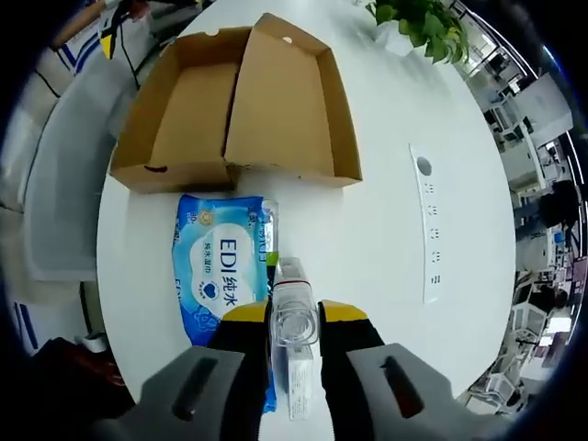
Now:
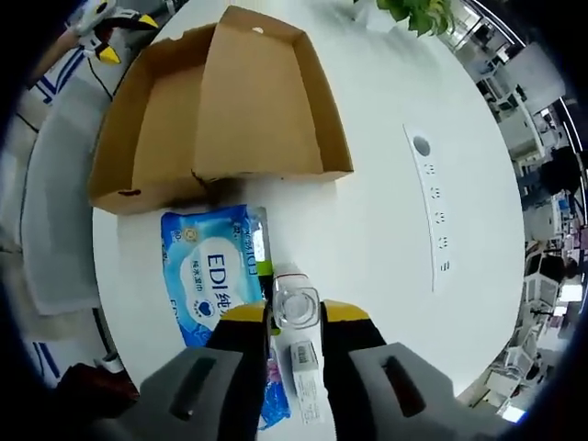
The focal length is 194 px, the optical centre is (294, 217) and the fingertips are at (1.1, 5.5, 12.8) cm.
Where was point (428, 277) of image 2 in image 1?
[419, 289]
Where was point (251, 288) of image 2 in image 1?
[259, 275]
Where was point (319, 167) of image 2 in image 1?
[331, 172]
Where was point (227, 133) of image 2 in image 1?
[256, 129]
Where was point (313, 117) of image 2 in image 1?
[329, 126]
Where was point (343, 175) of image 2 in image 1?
[352, 182]
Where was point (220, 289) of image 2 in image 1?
[229, 273]
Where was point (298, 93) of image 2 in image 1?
[317, 102]
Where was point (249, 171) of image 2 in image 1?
[276, 164]
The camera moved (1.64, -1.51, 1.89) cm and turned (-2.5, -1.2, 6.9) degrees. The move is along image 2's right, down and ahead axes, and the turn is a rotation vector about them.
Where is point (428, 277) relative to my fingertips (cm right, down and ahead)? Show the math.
Match in image 1: (419, 289)
Lens distortion: too large to triangulate
Depth by eye ≈ 24.0 cm
Right of the camera ≈ 21.0 cm
Down from the camera ≈ 9.5 cm
From the fingertips = (right, down, depth) − fingertips = (21.0, 9.5, 24.0) − (1.1, 5.5, 12.8) = (19.9, 4.0, 11.2) cm
Would closing now pinch that exact spot? no
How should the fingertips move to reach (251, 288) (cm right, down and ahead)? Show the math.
Match in image 1: (259, 275)
Lens distortion: too large to triangulate
Depth by eye ≈ 18.2 cm
Right of the camera ≈ -4.4 cm
Down from the camera ≈ 7.2 cm
From the fingertips = (right, down, depth) − fingertips = (-4.4, 7.2, 18.2) − (1.1, 5.5, 12.8) = (-5.5, 1.7, 5.4) cm
Would closing now pinch that exact spot? no
